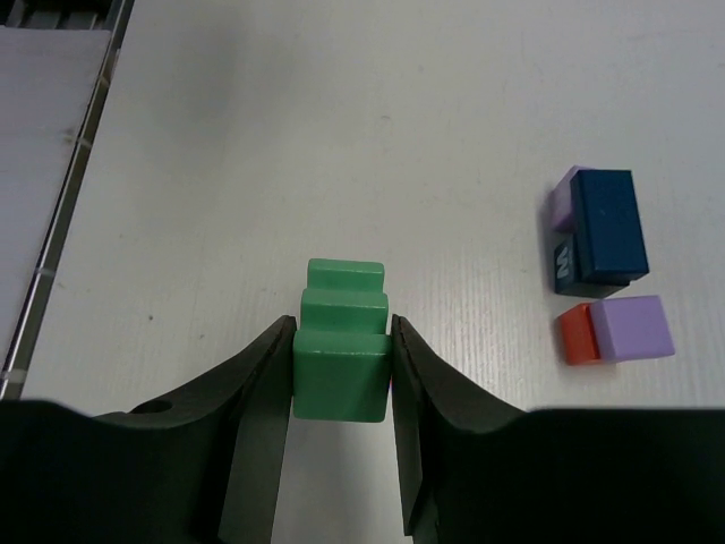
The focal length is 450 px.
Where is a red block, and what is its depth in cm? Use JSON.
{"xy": [577, 337], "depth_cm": 23.6}
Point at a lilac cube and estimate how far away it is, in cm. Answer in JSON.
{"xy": [632, 326], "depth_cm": 21.1}
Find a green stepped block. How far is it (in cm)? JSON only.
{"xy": [340, 351], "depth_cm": 13.0}
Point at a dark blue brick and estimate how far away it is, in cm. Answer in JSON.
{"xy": [608, 221], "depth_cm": 22.9}
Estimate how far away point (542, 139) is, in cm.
29.7
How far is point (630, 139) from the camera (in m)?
0.295
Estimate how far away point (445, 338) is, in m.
0.257
